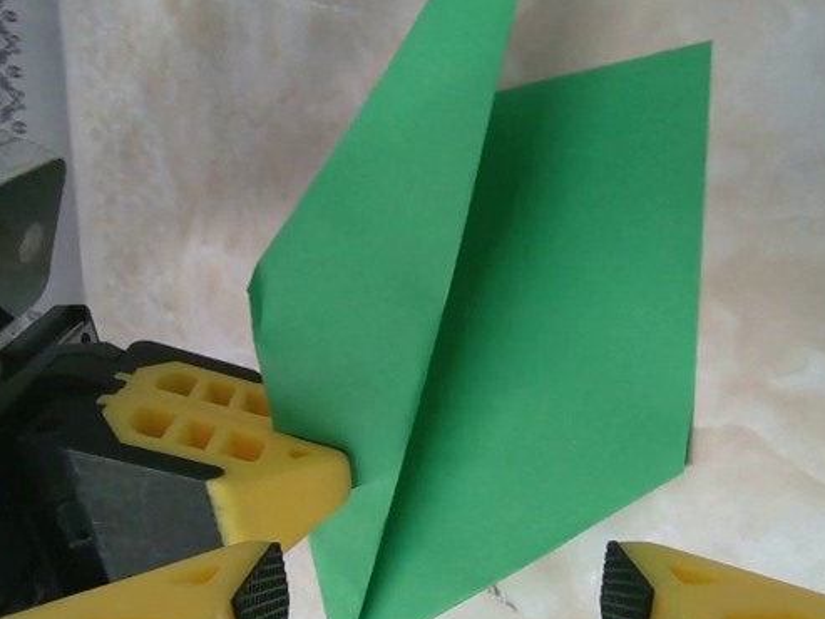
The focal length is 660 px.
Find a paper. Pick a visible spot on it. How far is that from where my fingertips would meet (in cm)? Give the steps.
Where the fingertips would meet: at (446, 573), depth ≈ 9.3 cm
Paper: at (472, 296), depth ≈ 20.1 cm
Ahead = object depth - fingertip depth = 20.1 - 9.3 = 10.8 cm
Right of the fingertips ≈ 0.9 cm
Down from the fingertips ≈ -4.4 cm
Straight-line distance = √(ahead² + right² + down²) = √(10.8² + 0.9² + (-4.4)²) = 11.7 cm
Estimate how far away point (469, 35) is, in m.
0.149
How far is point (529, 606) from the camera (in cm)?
20.4
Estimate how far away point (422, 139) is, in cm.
15.5
